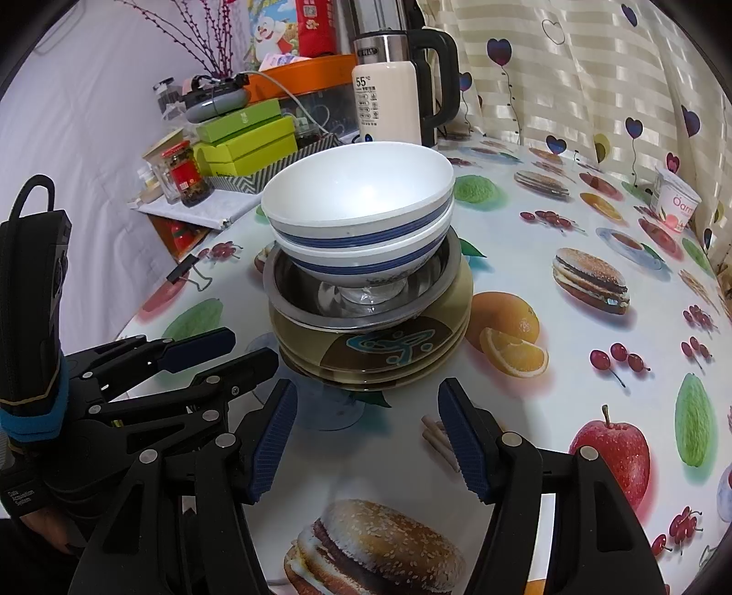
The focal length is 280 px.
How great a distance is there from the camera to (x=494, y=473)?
2.47 inches

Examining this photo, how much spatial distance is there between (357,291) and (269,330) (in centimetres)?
8.7

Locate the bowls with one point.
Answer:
[362, 215]

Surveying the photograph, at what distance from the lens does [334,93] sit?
20.00 inches

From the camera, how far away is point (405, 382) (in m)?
0.16

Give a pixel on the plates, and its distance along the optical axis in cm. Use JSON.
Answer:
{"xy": [380, 353], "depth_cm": 16.3}

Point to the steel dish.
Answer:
(293,293)

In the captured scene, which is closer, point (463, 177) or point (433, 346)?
point (433, 346)

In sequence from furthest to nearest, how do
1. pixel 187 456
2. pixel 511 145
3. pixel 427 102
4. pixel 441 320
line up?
pixel 511 145 → pixel 427 102 → pixel 441 320 → pixel 187 456

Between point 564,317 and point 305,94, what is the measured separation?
616 millimetres

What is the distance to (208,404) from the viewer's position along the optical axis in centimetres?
10.4

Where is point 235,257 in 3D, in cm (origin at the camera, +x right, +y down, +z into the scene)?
(-15.6, -6.4, 30.9)

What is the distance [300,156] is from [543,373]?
508mm

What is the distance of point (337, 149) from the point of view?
0.18 m

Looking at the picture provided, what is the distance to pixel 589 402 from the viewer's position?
5.59 inches

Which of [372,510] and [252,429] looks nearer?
[252,429]

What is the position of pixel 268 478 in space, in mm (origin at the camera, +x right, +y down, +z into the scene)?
(-31, 53, 73)

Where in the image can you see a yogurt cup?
(677, 206)

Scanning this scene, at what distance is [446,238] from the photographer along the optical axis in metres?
0.17

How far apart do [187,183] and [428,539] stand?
2.070ft

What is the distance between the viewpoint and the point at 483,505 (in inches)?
4.72
